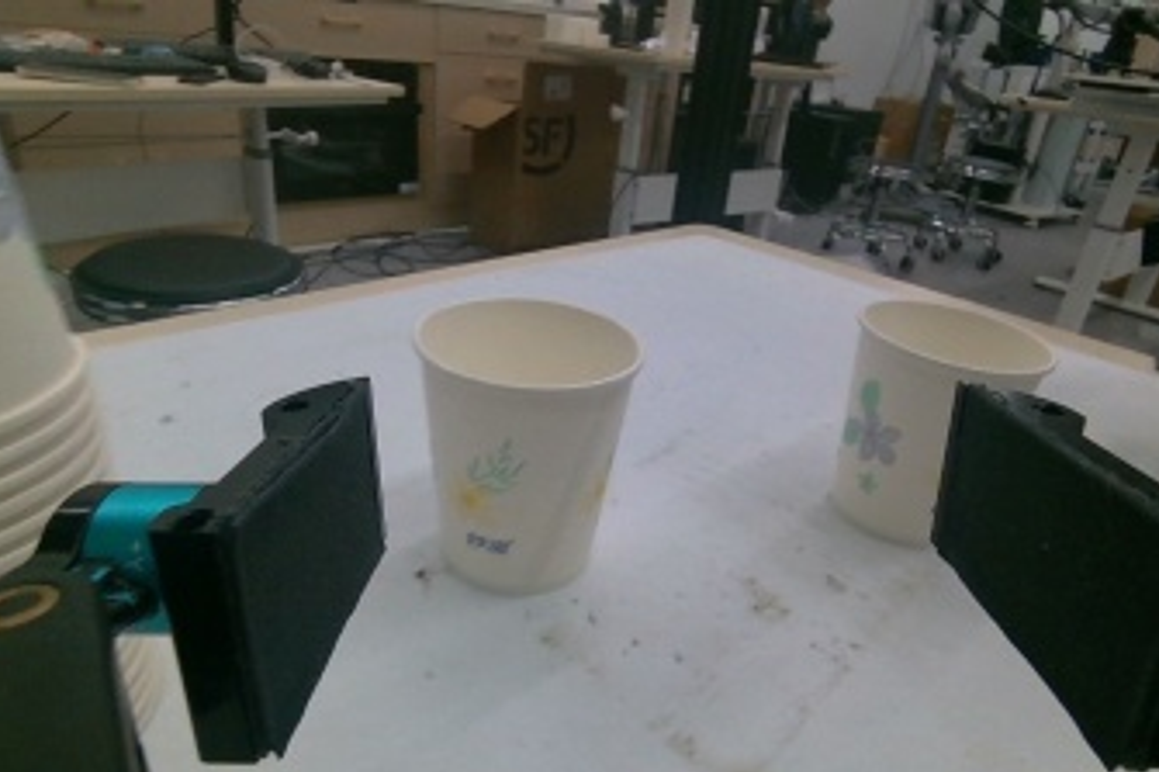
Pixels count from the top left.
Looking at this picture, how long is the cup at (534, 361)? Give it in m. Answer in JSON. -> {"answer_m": 0.099}
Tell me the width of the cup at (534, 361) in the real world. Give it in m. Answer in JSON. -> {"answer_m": 0.056}
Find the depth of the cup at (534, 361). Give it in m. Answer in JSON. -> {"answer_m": 0.264}
